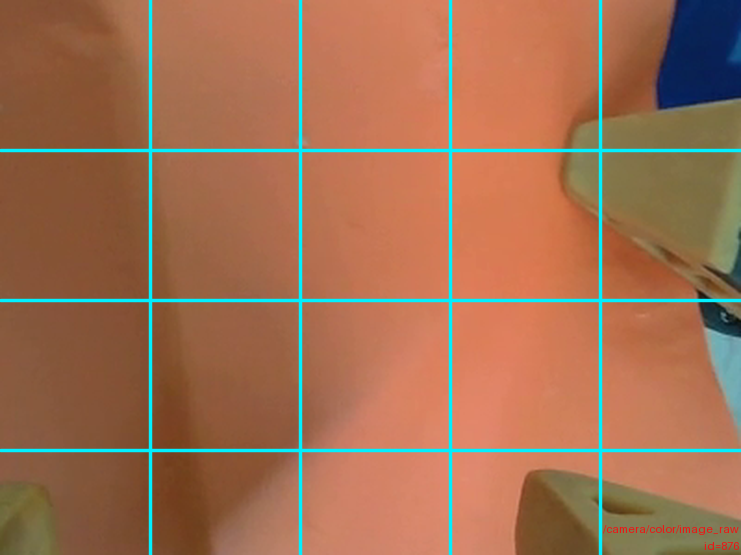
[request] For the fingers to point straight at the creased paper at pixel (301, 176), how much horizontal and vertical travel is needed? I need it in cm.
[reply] right: 0.3 cm, then up: 3.9 cm
